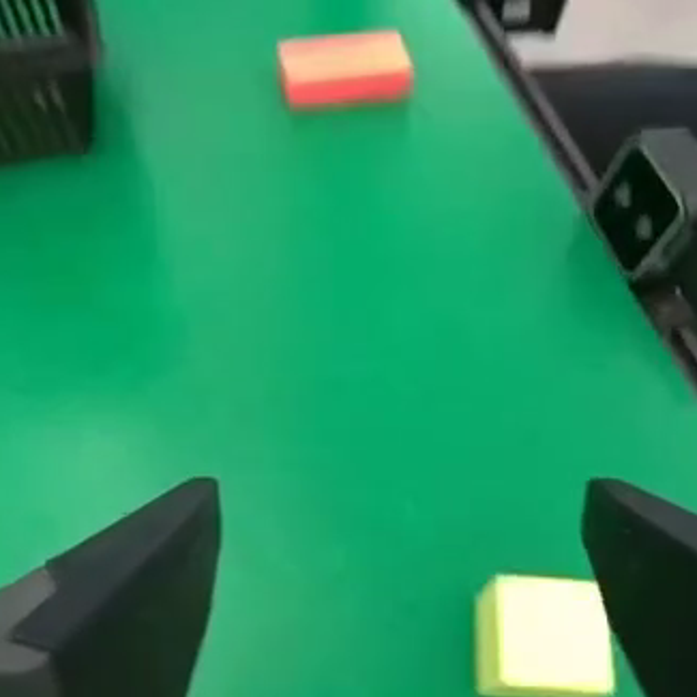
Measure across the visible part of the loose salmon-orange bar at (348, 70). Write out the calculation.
Real span: about 6.7 cm
Edge pixels: (279, 77), (409, 64)
Span in pixels = sqrt((409 - 279)^2 + (77 - 64)^2) = 131 px
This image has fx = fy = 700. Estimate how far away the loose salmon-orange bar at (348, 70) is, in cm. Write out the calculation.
Distance from the camera = focal length * real span / span in pixels = 700 * 6.7 / 131 = 35.8 cm
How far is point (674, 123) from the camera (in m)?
0.401
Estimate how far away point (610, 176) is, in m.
0.300
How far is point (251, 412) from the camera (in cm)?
27.6
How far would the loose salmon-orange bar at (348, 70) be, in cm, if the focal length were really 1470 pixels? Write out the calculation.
Distance from the camera = focal length * real span / span in pixels = 1470 * 6.7 / 131 = 75.2 cm
